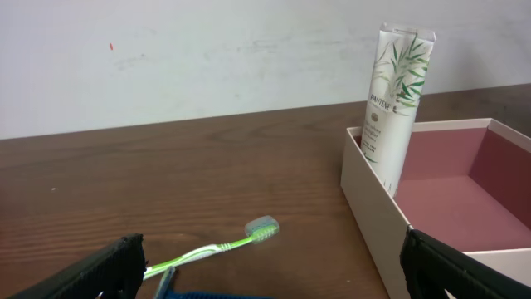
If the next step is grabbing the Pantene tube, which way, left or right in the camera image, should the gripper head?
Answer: right
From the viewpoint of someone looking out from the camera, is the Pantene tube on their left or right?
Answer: right
